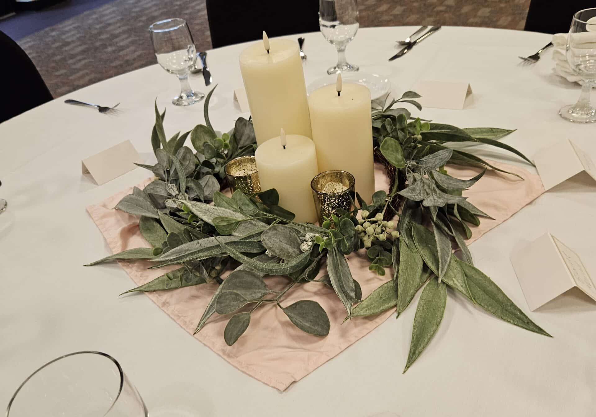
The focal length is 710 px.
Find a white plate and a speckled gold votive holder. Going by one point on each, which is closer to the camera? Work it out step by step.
White plate: pixel (357, 78), depth ≈ 119.2 cm
Speckled gold votive holder: pixel (332, 192), depth ≈ 85.1 cm
Depths: 85.1 < 119.2
Closer to the camera: speckled gold votive holder
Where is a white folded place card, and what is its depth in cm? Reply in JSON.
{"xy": [443, 94], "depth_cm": 117.3}
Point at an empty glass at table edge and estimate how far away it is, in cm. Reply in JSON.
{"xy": [176, 55], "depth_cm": 126.2}
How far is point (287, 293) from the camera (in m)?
0.833
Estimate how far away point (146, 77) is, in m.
1.432
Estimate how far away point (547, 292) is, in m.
0.770
